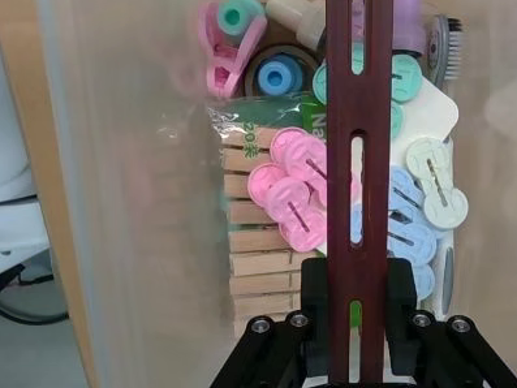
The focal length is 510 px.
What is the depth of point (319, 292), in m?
0.161
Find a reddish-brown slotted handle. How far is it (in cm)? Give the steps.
Position in the image: (358, 97)
Edge pixels: (327, 145), (388, 145)
Span in pixels = 388 - 327 = 61 px
Real span: about 1.9 cm
Depth = focal length * real span / span in pixels = 510 * 1.9 / 61 = 15.9 cm
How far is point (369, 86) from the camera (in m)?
0.152
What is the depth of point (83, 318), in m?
0.357
